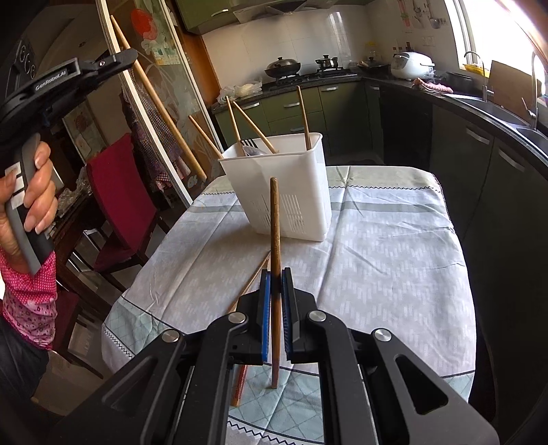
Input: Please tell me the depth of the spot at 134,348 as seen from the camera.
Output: about 260 mm
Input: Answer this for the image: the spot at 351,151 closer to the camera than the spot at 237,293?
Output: no
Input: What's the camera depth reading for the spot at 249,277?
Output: about 318 mm
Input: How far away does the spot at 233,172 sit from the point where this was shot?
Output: about 288 mm
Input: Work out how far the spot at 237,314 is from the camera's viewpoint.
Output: about 80 mm
